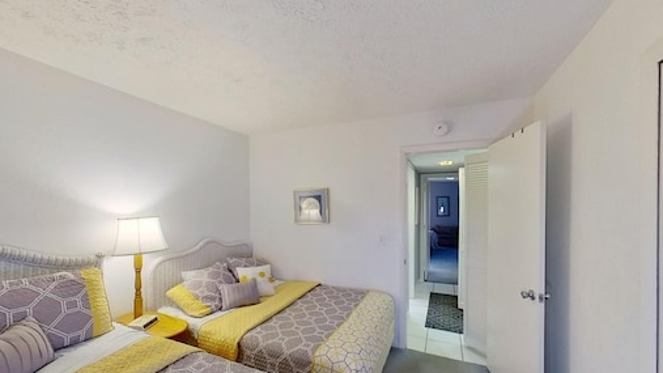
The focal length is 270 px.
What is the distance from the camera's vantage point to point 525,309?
182 centimetres

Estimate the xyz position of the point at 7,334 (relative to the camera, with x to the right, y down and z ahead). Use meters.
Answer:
(-1.48, 0.67, 1.12)

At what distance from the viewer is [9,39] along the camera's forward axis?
1.46 meters

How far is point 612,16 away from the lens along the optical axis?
4.44 ft

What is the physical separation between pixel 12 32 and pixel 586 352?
345 cm

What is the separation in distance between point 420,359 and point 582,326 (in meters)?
1.41

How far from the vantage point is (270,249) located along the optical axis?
329 centimetres

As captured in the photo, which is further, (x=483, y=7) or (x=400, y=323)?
(x=400, y=323)

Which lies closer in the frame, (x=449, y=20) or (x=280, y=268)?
(x=449, y=20)

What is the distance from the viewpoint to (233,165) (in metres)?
3.21

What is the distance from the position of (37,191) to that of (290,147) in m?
2.18

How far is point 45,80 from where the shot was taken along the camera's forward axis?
1682 millimetres

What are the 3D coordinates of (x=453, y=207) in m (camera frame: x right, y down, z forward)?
(4.01, 0.74, 9.33)

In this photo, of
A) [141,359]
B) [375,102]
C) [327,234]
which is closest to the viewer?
[141,359]

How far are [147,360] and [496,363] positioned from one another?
248 cm

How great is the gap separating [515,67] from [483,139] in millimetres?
743

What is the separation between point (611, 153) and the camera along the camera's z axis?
1.32m

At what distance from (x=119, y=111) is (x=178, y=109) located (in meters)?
0.50

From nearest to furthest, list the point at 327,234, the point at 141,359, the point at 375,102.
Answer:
1. the point at 141,359
2. the point at 375,102
3. the point at 327,234

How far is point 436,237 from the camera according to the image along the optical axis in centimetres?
837

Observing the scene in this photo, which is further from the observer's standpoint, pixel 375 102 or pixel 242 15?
pixel 375 102

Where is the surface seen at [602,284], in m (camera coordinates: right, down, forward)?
(1.29, 0.48, 1.36)

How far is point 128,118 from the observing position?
2.15 meters
